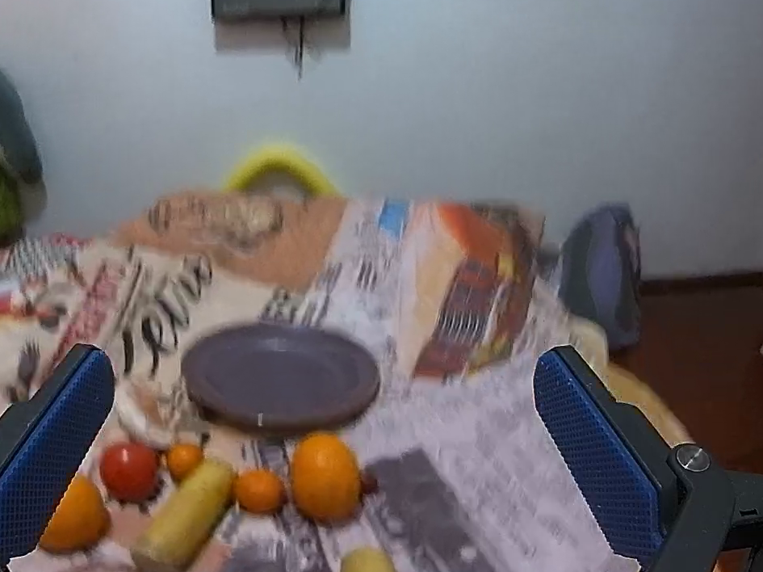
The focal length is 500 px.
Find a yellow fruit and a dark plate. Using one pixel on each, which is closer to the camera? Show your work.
Yellow fruit: pixel (326, 470), depth ≈ 30.9 cm
Dark plate: pixel (263, 376), depth ≈ 48.1 cm
Compare the depths: 30.9 < 48.1
Closer: yellow fruit
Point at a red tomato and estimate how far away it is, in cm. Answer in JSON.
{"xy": [128, 467], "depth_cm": 31.5}
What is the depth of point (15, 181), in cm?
159.6
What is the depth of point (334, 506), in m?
0.302
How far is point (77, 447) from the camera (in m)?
0.090
